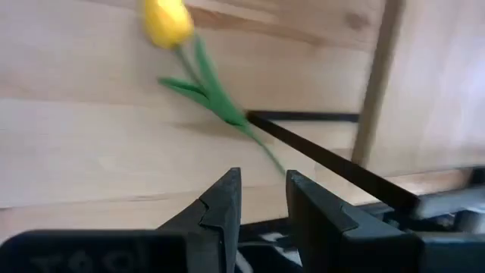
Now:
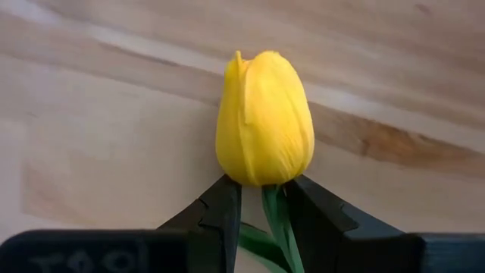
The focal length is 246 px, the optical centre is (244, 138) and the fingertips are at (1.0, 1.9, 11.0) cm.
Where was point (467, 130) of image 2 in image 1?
[234, 7]
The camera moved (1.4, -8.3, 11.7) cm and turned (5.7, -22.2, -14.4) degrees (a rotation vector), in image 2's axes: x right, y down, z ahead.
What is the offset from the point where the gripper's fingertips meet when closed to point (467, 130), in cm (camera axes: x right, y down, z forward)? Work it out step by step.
Same point in image 1: (234, 7)
Lens distortion: small
With the camera's turn undone = (234, 7) rotated by (-5.7, 22.2, 14.4) degrees = (362, 41)
Shift in x = 362 - 467 = -105 px
Pixels from centre = 362 - 244 = 118 px
Depth = (focal length · move right - pixels from centre · move ahead) / shift = (246 · 1.4 - 118 · 11.7) / (-105) = (344.4 - 1380.6) / (-105) = -1036.2 / (-105) = 9.9 cm
Right of the camera = (x - centre x) · depth / focal length = (467 - 244) · 9.9 / 246 = 9.0 cm
Down from the camera = (y - centre y) · depth / focal length = (130 - 138) · 9.9 / 246 = -0.3 cm
Offset = (right, down, depth) - fingertips = (9.0, -0.3, 9.9) - (1.0, 1.9, 11.0) = (8.0, -2.2, -1.1) cm
If I closed now, would that point be between the fingertips? no
